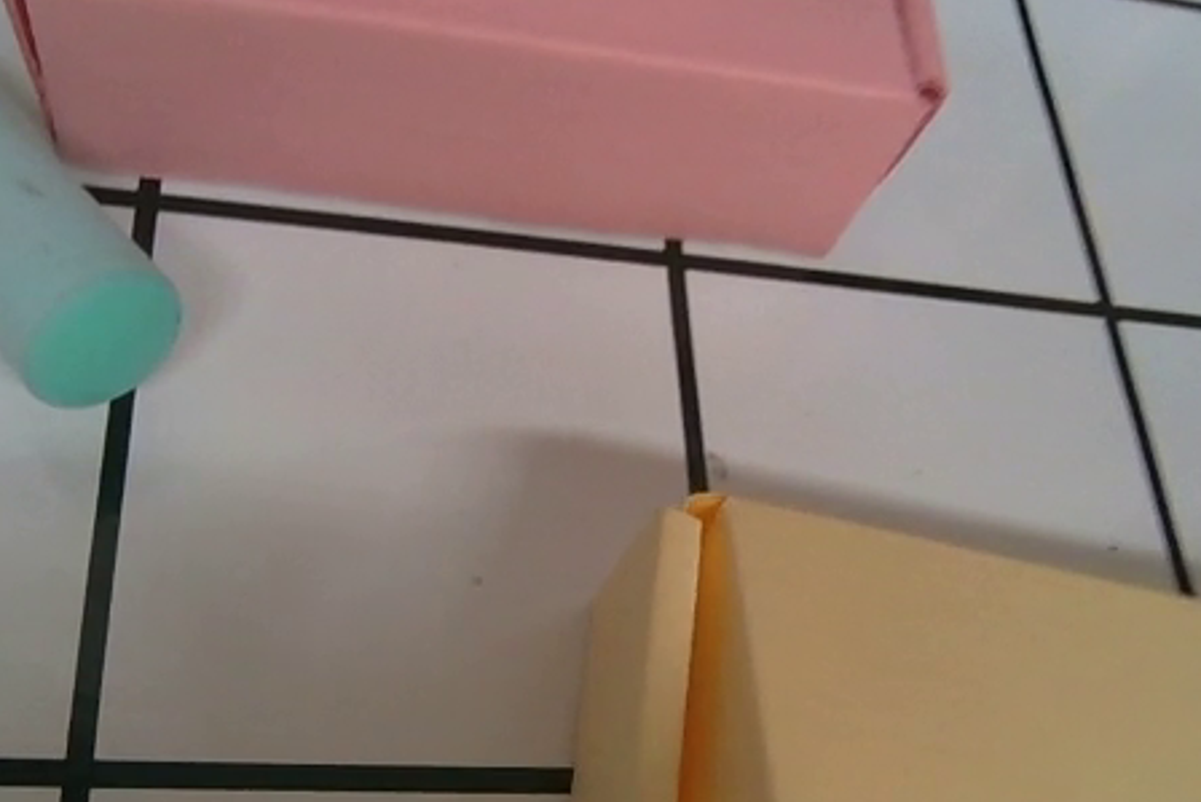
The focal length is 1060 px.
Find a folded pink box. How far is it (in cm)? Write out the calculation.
Position in the image: (462, 36)
Edge pixels: (28, 60), (942, 60)
Apparent span = 942 − 28 = 914 px
Physical span ≈ 15.2 cm
Distance = focal length × physical span ÷ apparent span = 1060 × 15.2 ÷ 914 = 17.6 cm
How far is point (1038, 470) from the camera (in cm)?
20.7
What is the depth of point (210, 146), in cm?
18.3
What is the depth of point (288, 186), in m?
0.19
